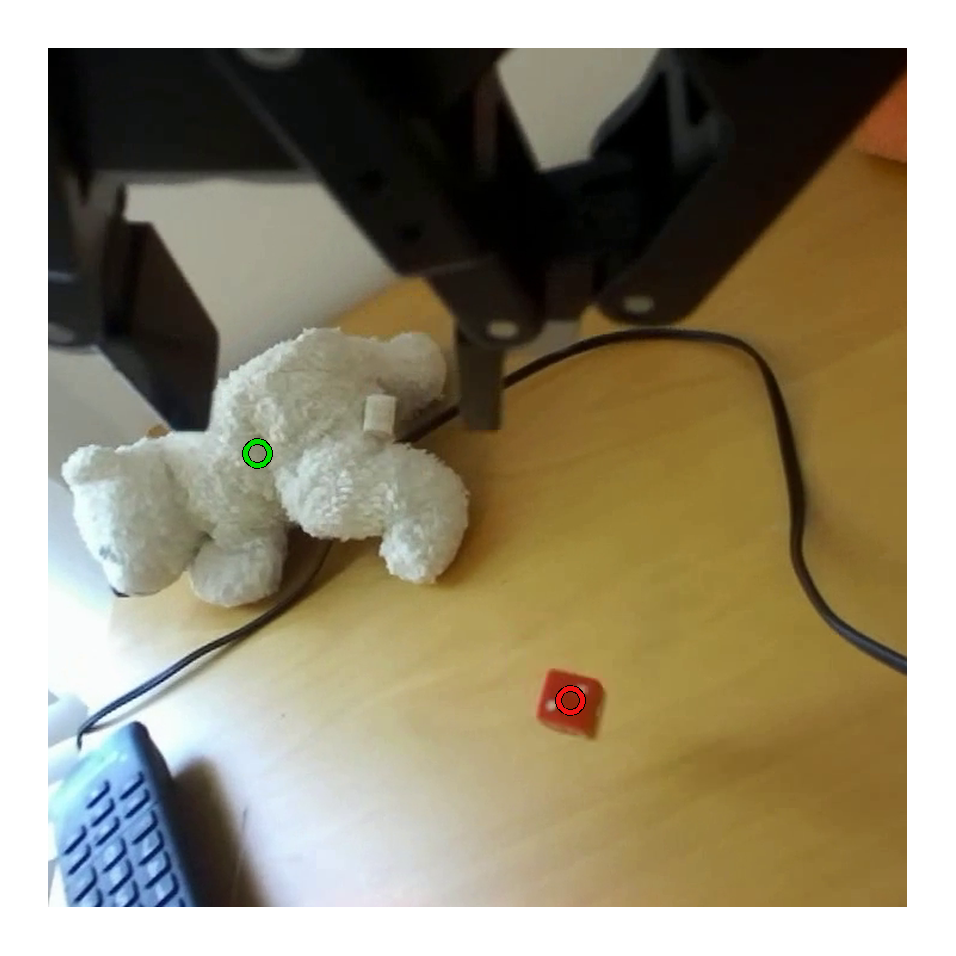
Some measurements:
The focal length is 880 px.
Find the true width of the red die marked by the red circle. Around 2.2cm across.
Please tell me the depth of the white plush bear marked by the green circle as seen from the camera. It's about 39.7cm away.
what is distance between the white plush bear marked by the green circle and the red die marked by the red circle The distance is about 18.6cm.
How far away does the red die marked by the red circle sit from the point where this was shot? Roughly 30.3cm from the viewpoint.
